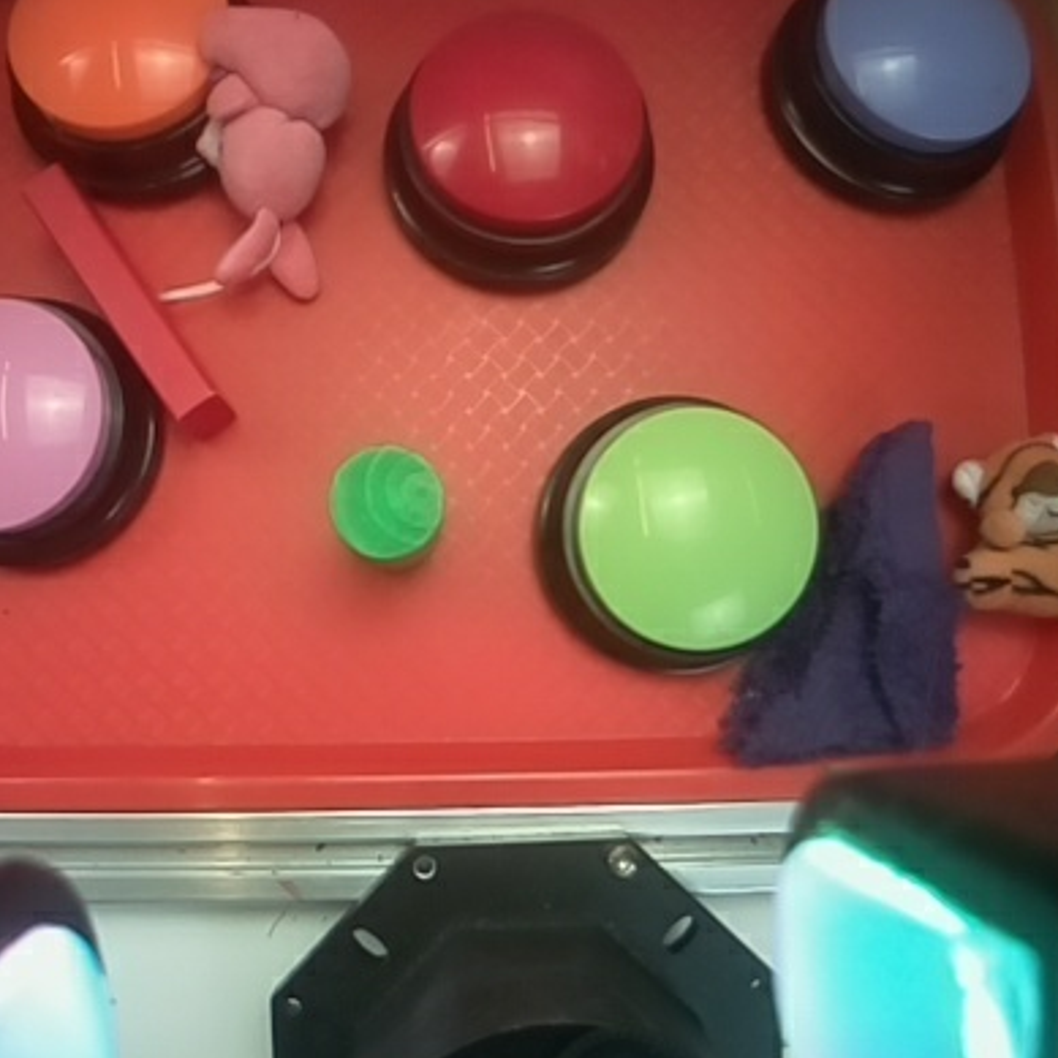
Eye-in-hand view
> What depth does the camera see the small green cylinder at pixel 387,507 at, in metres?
It's about 0.237m away.
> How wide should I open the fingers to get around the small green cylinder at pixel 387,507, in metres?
0.030m or so.
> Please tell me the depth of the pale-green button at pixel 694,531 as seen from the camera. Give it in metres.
Somewhere near 0.256m.
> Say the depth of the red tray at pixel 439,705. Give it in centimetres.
Depth: 29.1cm.
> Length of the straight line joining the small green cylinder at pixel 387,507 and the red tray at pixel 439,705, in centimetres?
Somewhere around 8.1cm.
